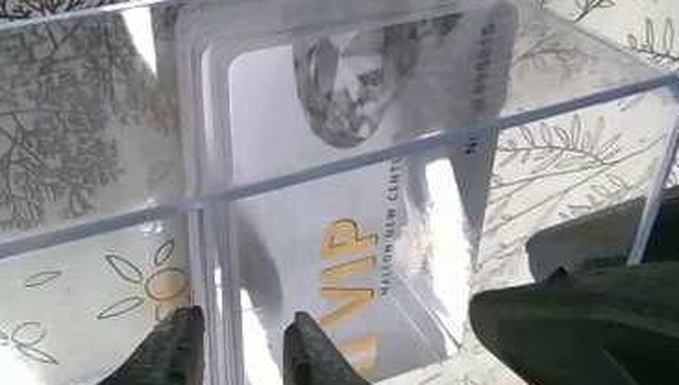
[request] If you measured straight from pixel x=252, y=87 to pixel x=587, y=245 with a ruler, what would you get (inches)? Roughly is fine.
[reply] 3 in.
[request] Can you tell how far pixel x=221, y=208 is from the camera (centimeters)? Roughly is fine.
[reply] 14 cm.
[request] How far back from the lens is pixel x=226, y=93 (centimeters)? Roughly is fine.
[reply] 13 cm.
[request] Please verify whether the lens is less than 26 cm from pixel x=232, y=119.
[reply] Yep.
